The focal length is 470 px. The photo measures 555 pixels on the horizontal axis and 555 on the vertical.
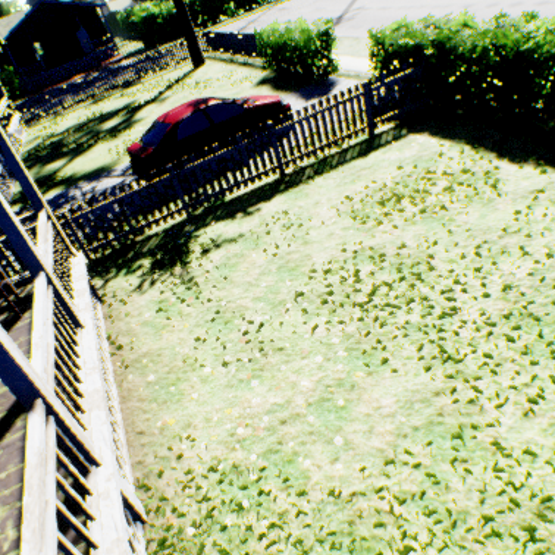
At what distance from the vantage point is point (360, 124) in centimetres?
1196

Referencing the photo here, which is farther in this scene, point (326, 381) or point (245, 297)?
point (245, 297)

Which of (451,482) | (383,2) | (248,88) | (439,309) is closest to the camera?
(451,482)

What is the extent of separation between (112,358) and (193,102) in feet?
28.4

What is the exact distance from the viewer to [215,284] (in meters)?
8.43

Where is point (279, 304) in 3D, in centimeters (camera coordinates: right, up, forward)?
(0, -45, 745)

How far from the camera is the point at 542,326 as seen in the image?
5.82 meters

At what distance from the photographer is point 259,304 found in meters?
7.59

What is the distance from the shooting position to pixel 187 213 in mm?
11006

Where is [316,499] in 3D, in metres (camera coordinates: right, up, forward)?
(0.37, -2.25, 4.68)

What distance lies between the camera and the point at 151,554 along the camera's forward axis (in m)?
4.55

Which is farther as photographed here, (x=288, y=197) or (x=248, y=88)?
(x=248, y=88)

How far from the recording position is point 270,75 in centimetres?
2096

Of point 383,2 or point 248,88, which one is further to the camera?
point 383,2

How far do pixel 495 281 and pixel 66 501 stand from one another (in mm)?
5881

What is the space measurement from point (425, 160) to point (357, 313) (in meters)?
4.89

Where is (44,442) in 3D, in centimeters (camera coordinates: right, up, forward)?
(-180, -128, 343)

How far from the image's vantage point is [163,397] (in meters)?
6.39

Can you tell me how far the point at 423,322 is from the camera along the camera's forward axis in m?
6.36

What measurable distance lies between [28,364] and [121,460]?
2.16 m

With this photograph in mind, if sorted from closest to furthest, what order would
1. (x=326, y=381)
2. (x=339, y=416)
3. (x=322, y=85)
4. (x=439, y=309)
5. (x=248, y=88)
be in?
1. (x=339, y=416)
2. (x=326, y=381)
3. (x=439, y=309)
4. (x=322, y=85)
5. (x=248, y=88)

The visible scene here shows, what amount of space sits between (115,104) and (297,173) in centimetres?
1918

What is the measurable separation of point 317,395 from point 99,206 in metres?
6.92
